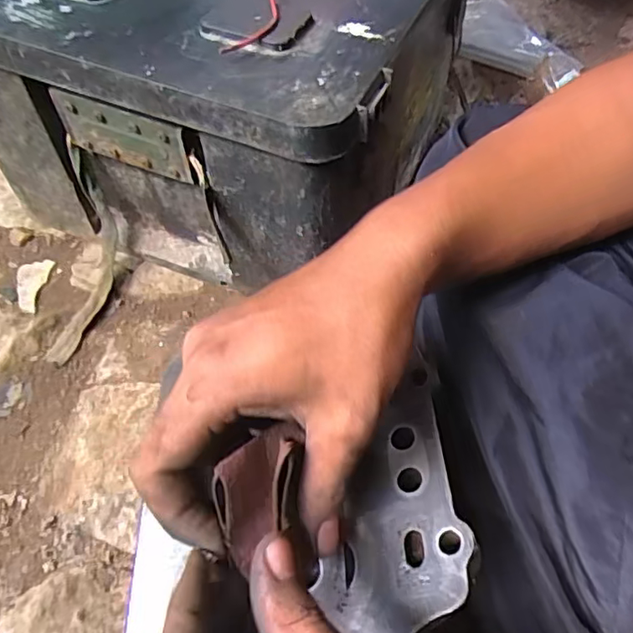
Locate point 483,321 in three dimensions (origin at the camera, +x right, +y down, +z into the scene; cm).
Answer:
(9.4, 0.2, 30.5)

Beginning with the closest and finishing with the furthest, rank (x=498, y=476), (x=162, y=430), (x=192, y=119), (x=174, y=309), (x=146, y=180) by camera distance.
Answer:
1. (x=162, y=430)
2. (x=498, y=476)
3. (x=192, y=119)
4. (x=146, y=180)
5. (x=174, y=309)

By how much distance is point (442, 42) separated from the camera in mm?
567

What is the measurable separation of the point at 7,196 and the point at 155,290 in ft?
0.654

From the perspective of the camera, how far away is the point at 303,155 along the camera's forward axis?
1.197 feet

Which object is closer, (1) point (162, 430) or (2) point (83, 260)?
(1) point (162, 430)

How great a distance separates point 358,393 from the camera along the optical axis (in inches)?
8.79

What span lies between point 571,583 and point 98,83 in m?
0.427

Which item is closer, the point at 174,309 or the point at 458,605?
the point at 458,605

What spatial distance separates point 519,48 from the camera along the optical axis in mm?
793

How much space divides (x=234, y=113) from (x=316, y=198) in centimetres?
8.1

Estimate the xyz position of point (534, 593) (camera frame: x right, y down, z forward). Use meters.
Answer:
(0.121, 0.152, 0.301)

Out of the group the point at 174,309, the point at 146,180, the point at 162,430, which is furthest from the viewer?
the point at 174,309

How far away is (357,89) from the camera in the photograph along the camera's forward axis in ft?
1.215

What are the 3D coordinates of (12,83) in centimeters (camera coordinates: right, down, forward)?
(-22.1, -17.3, 43.6)

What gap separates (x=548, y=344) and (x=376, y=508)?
0.121 m

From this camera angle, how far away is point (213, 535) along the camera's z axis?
23.0 centimetres

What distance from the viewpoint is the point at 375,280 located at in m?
0.228

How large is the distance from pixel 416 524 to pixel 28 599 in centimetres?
26.1

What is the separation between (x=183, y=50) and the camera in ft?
1.297

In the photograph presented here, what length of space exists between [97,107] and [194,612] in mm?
357

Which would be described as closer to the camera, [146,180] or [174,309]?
[146,180]

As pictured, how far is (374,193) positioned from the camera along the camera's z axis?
1.453 feet
